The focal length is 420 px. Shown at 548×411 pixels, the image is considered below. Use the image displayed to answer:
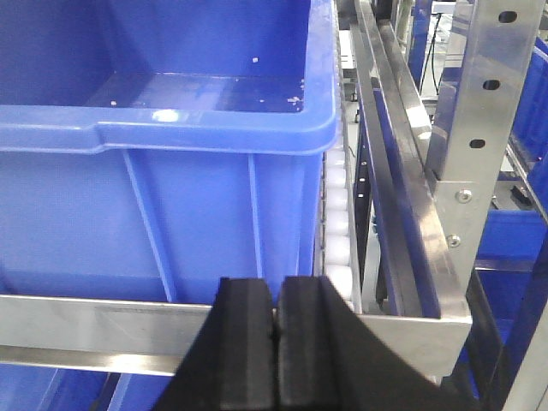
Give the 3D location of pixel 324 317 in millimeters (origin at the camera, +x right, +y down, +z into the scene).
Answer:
(11, 28, 93)

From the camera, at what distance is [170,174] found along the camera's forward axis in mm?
242

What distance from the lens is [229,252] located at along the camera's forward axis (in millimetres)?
282

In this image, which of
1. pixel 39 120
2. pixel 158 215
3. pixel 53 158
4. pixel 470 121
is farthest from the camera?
pixel 470 121

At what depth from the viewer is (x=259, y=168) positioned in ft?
0.76

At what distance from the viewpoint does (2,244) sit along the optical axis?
0.29m

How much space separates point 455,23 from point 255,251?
0.25m

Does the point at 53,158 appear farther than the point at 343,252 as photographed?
No

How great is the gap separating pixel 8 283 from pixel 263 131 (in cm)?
24.6

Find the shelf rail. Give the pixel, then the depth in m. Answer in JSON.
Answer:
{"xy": [94, 320], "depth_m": 0.320}

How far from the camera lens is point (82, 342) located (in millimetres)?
337

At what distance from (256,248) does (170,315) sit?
0.304 ft

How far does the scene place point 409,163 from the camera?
1.446 feet

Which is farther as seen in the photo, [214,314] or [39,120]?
[39,120]

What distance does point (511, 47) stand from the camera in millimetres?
318

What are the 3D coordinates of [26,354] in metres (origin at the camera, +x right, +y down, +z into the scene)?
(-0.211, 0.142, 0.364)

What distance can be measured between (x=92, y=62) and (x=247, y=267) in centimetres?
47.1

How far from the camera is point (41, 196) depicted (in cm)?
25.8
